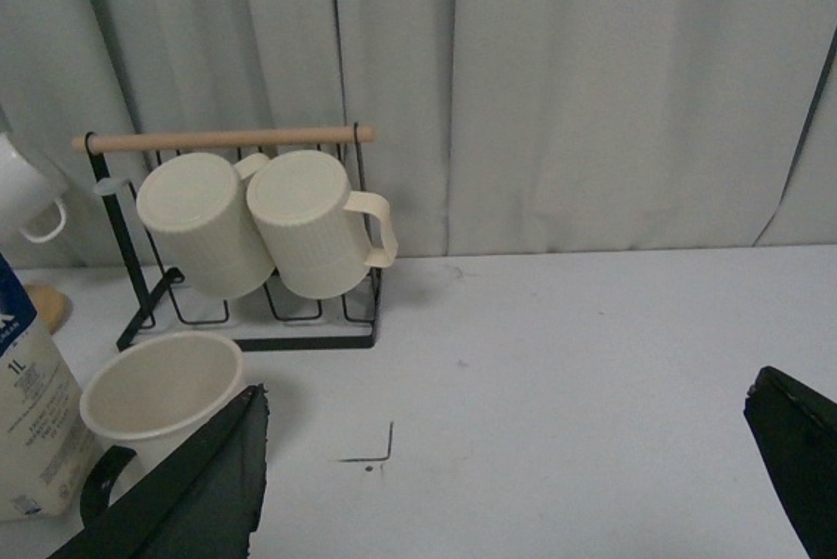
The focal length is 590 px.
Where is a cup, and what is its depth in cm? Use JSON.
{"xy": [305, 208], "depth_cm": 42.3}
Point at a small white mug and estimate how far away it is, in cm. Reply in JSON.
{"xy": [6, 190], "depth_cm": 48.6}
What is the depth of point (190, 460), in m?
0.08
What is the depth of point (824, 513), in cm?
8.2
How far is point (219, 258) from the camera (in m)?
0.45
